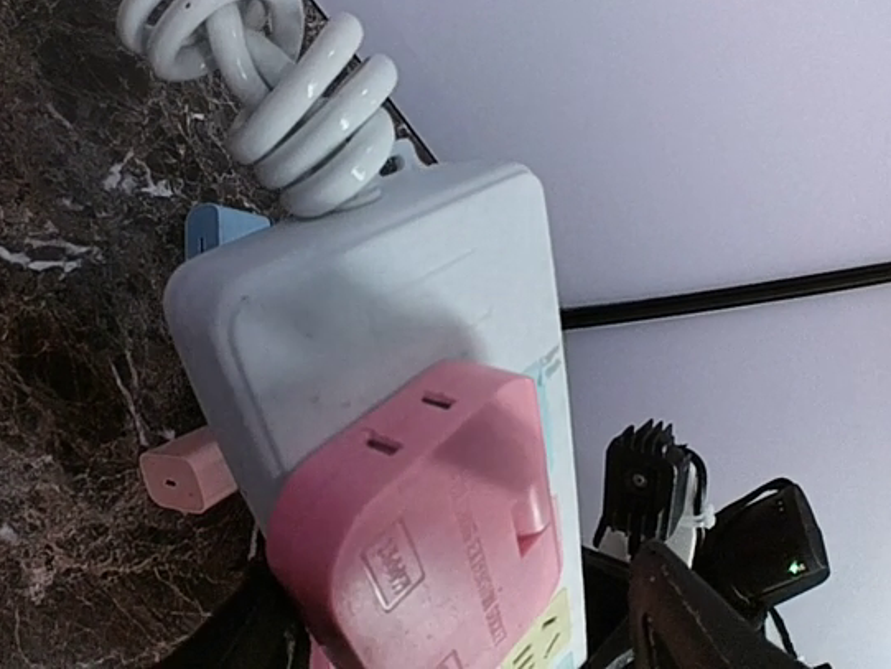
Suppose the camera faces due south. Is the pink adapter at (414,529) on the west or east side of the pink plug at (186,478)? west
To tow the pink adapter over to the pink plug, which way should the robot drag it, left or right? left
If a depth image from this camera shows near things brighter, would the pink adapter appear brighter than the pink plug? yes
